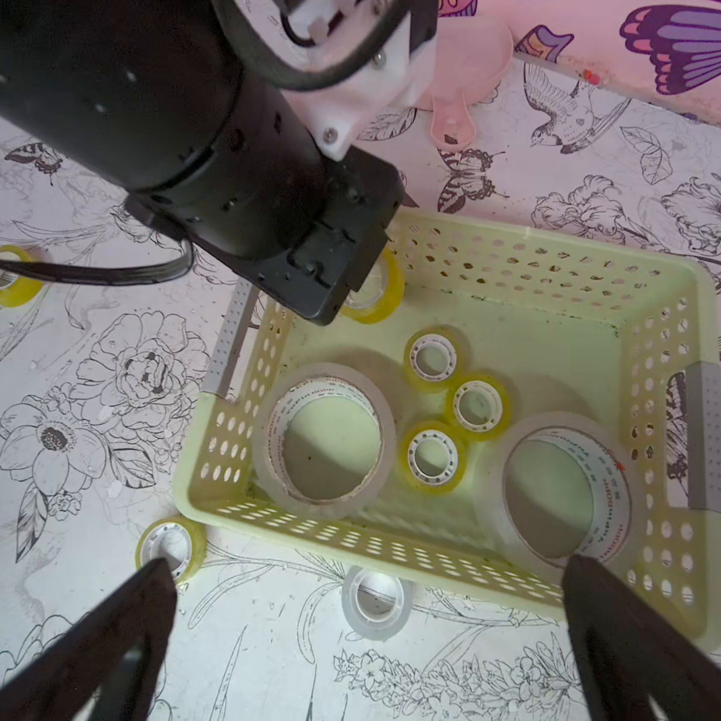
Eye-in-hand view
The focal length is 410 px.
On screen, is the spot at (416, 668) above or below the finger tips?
Below.
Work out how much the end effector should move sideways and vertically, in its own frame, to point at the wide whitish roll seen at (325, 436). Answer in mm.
37 left, 108 down
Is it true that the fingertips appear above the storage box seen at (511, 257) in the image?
No.
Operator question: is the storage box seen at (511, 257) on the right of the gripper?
Yes.
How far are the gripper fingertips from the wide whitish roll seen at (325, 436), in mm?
225
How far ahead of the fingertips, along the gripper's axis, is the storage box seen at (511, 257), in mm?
236
